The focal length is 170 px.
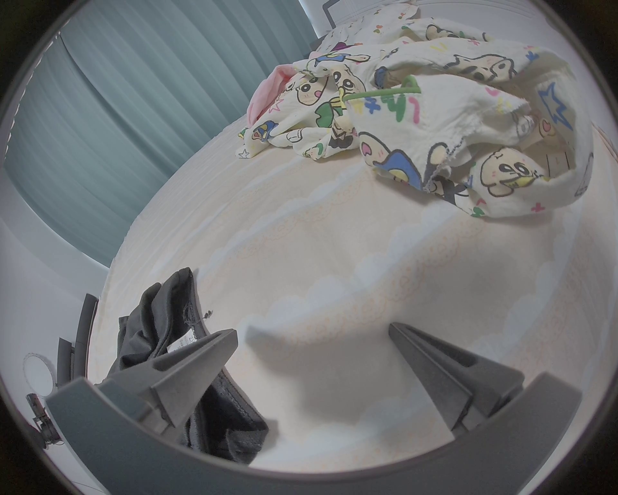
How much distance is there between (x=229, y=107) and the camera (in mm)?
954

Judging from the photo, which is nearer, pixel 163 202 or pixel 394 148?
pixel 394 148

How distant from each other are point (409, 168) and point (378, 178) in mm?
49

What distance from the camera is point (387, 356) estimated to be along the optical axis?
6.2 cm

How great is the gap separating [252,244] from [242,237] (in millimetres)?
18

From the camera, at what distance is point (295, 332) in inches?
3.36

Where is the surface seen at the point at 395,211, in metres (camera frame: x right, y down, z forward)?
(0.055, -0.023, 0.097)

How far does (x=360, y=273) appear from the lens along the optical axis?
0.088 metres

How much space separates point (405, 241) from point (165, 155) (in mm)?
1692

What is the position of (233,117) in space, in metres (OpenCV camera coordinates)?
(-0.584, -1.009, 1.025)

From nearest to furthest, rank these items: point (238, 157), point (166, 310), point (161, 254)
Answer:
point (166, 310)
point (161, 254)
point (238, 157)

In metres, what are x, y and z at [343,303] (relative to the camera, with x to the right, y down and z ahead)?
(0.018, 0.029, 0.083)

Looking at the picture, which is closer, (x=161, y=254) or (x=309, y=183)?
(x=309, y=183)

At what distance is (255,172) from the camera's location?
0.208 metres

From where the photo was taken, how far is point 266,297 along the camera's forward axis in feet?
0.341

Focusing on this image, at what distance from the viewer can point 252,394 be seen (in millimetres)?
74

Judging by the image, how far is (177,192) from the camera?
1.328ft

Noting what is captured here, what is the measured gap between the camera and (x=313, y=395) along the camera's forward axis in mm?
65

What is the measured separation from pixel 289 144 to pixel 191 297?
20.8 centimetres

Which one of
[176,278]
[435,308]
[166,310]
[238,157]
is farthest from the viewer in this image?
[238,157]

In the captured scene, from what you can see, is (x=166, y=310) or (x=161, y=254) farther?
(x=161, y=254)

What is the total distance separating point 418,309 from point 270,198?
150mm

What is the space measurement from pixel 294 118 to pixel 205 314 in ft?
0.732
